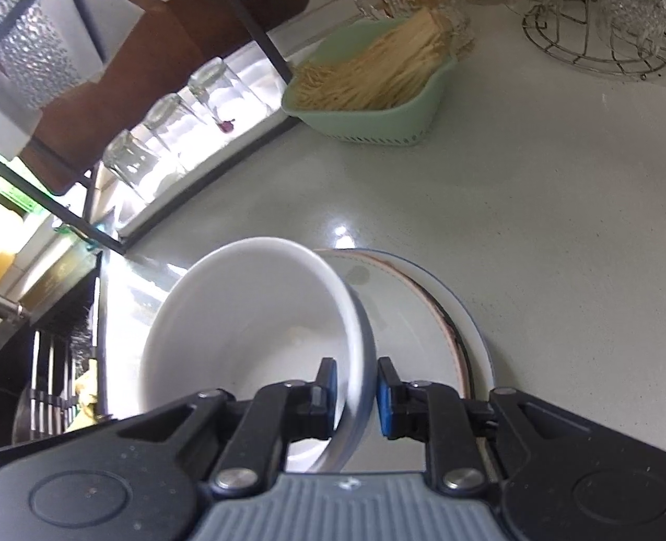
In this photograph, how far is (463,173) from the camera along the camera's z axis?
0.907ft

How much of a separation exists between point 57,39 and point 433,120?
0.352 m

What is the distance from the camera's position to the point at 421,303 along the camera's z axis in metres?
0.192

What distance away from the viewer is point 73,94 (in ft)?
1.090

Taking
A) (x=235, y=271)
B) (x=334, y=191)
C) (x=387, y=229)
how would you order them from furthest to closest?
1. (x=334, y=191)
2. (x=387, y=229)
3. (x=235, y=271)

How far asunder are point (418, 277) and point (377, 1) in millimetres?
292

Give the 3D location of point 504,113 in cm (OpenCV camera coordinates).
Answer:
(14.5, -13.5, 28.4)

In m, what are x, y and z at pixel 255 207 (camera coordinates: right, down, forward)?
(-0.075, -0.061, 0.358)

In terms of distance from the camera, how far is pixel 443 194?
0.905 ft

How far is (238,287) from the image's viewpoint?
17.0cm

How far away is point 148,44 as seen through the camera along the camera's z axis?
33.1cm

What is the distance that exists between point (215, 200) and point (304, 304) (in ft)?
0.868

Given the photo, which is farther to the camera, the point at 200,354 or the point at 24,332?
the point at 24,332

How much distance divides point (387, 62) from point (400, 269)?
164mm

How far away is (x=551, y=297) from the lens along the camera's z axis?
0.210 meters

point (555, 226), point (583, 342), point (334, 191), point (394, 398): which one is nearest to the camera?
point (394, 398)

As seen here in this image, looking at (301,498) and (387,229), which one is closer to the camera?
(301,498)

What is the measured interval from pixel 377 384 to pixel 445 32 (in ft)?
0.851

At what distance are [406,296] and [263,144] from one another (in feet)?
0.878

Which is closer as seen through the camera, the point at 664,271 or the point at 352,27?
the point at 664,271

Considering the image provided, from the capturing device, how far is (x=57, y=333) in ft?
1.794

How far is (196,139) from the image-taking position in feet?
1.370

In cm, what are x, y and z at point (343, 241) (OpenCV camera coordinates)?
(0.8, -2.3, 29.7)
